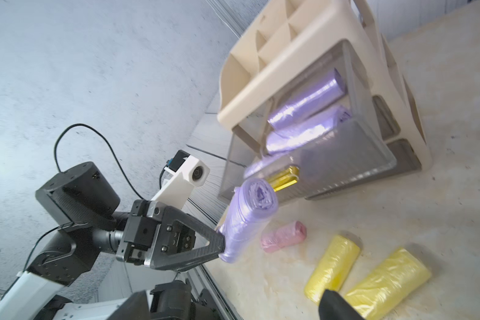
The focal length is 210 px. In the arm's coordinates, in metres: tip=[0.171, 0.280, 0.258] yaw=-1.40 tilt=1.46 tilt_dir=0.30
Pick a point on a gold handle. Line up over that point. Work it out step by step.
Gold handle: pixel (282, 178)
Spot straight below the gripper: below the picture
Offset right in the picture ~ 0.009 m
Offset up in the picture ~ 0.125 m
Picture right, in the arm's axes = (cos(yaw), sin(yaw)) = (cos(-1.40), sin(-1.40)) = (0.170, -0.985)
Picture up, in the arm's axes = (-sin(yaw), cos(yaw)) = (0.985, 0.170)
Move = offset right * picture right + offset up * picture up = 0.009 * (0.170, -0.985) + 0.125 * (0.985, 0.170) = (0.125, 0.012) m
New position = tip + move = (0.171, 0.280) + (0.125, 0.012) = (0.296, 0.292) m
Distance to move = sqrt(0.125**2 + 0.012**2) = 0.126 m
Lined up to begin with (within 0.02 m)? 0.126 >= 0.02, so no
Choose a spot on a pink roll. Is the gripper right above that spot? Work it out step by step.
Pink roll: pixel (284, 236)
Spot straight below the gripper: below the picture
Offset right in the picture ~ -0.103 m
Offset up in the picture ~ 0.210 m
Picture right, in the arm's axes = (cos(yaw), sin(yaw)) = (cos(-1.40), sin(-1.40)) = (0.170, -0.985)
Picture up, in the arm's axes = (-sin(yaw), cos(yaw)) = (0.985, 0.170)
Move = offset right * picture right + offset up * picture up = -0.103 * (0.170, -0.985) + 0.210 * (0.985, 0.170) = (0.189, 0.137) m
New position = tip + move = (0.171, 0.280) + (0.189, 0.137) = (0.360, 0.417) m
Distance to move = sqrt(0.189**2 + 0.137**2) = 0.233 m
Lined up (within 0.02 m)? 0.233 >= 0.02, so no
